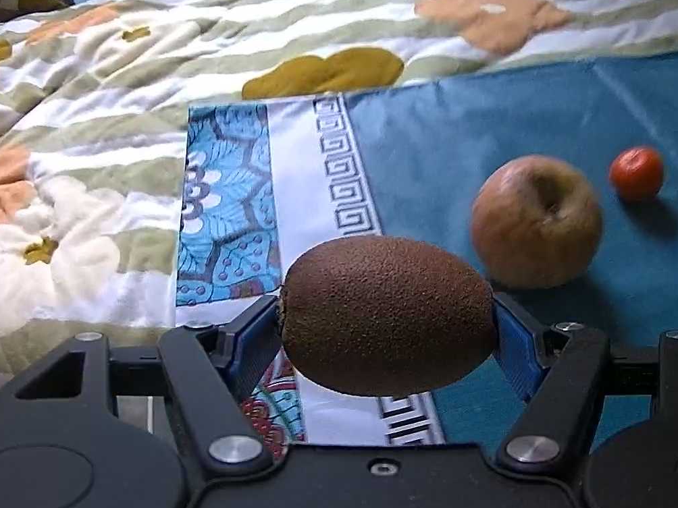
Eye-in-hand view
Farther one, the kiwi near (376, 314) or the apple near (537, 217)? the apple
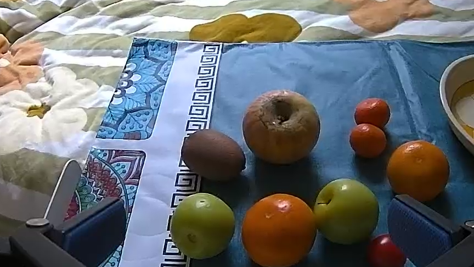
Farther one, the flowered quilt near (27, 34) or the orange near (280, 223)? the flowered quilt
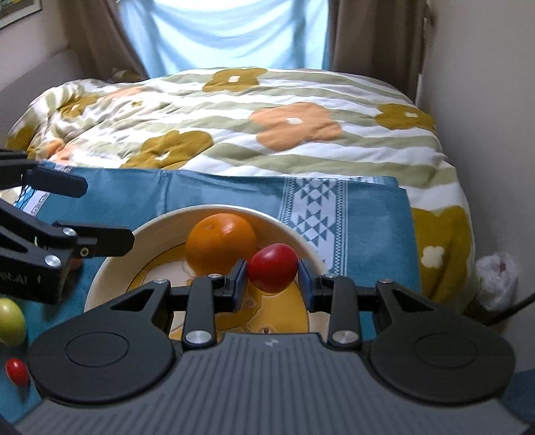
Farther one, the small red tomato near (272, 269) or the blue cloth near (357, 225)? the blue cloth
